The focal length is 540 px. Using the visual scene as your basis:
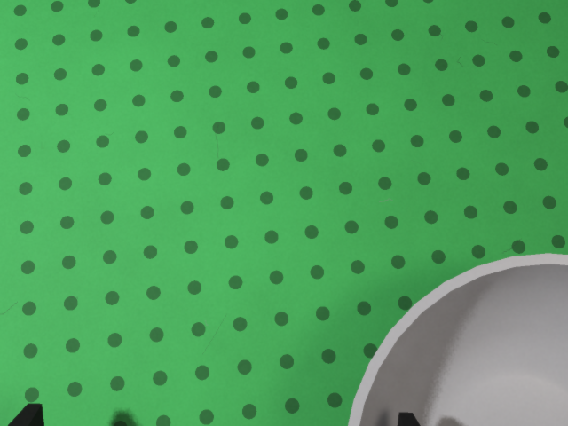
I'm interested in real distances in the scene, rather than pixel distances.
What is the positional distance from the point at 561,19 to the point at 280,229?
0.134m

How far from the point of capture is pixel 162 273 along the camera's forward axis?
0.188 m

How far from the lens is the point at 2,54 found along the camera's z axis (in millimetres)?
205

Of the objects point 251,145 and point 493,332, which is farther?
point 251,145

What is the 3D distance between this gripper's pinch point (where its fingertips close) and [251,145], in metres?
0.094

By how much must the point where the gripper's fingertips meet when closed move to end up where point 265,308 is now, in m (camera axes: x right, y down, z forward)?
(0.011, -0.027, 0.030)

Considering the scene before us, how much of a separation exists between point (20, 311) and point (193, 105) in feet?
0.308

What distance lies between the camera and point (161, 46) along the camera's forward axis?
20.5cm

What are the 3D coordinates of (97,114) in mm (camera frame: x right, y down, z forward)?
(-69, -36, 200)

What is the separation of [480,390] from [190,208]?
0.376 feet

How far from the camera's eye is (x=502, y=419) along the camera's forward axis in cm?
17.4

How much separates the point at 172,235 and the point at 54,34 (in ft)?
0.298

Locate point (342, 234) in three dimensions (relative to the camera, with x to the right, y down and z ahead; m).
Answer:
(0.020, 0.008, 0.190)

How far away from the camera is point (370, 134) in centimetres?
19.8

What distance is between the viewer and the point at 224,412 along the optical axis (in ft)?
0.586

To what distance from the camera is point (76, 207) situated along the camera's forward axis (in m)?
0.193

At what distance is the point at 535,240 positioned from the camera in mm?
190

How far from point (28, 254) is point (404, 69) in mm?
150

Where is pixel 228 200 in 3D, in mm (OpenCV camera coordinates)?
(-20, -5, 193)

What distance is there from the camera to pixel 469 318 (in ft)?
0.559

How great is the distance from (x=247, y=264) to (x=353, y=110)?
0.068m

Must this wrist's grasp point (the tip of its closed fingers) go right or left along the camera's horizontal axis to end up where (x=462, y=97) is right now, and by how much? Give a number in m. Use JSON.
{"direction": "right", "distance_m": 0.084}
